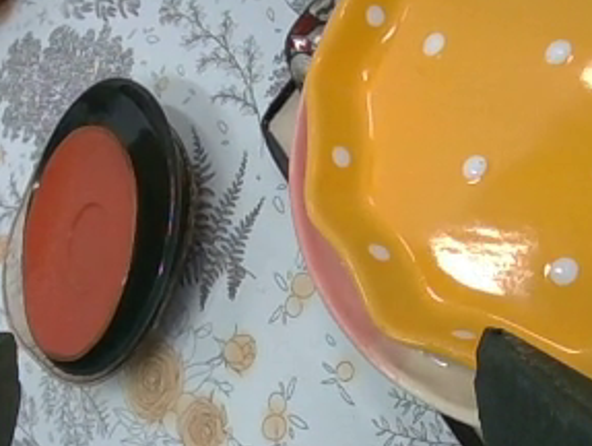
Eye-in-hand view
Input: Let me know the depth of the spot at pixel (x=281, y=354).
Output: 34.6 cm
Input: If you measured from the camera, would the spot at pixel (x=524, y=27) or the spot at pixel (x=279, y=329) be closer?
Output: The spot at pixel (x=524, y=27)
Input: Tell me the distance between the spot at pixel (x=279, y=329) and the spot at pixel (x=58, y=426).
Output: 15.8 cm
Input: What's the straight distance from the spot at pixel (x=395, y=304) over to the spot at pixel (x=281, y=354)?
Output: 12.1 cm
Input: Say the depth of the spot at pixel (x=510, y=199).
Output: 23.5 cm
